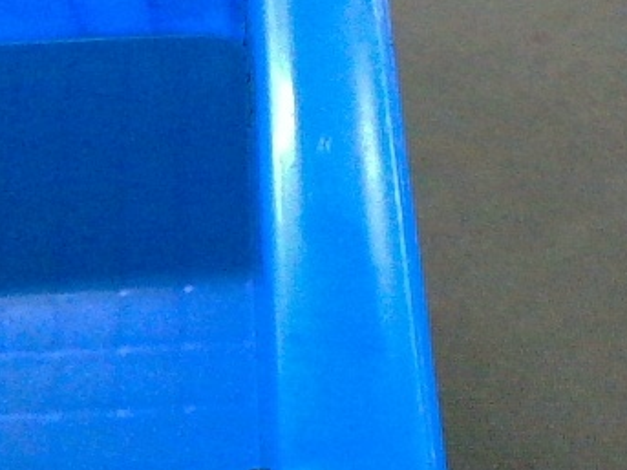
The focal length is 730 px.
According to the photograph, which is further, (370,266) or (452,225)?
(452,225)

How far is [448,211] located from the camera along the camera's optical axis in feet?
1.563

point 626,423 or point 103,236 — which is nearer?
point 103,236

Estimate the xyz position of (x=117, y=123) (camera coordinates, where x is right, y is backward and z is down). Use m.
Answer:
(-0.073, -0.276, -0.041)

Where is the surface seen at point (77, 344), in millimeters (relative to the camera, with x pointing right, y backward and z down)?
(-79, -239, 37)

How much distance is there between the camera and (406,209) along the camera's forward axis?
3.20 inches

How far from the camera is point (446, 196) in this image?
1.594 feet

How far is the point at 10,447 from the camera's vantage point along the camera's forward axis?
220 mm

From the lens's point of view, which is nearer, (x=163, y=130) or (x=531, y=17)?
(x=163, y=130)

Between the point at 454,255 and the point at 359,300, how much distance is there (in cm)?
38.0

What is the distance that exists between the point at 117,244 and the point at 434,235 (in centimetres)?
24.7

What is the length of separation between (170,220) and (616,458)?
241 millimetres

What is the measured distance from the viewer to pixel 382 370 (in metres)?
0.072

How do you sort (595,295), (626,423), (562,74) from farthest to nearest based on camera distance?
(562,74), (595,295), (626,423)

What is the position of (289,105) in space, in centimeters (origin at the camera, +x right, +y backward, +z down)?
(-0.3, -8.7, -1.5)

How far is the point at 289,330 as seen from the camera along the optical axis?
7.3 cm

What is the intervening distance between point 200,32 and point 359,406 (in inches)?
9.42

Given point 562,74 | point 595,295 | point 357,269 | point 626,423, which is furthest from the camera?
point 562,74

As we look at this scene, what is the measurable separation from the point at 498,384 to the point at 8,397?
0.245 m

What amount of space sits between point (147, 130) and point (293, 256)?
0.692ft

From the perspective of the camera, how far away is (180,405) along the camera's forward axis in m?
0.232

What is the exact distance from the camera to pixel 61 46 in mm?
289

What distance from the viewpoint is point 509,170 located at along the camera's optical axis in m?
0.506
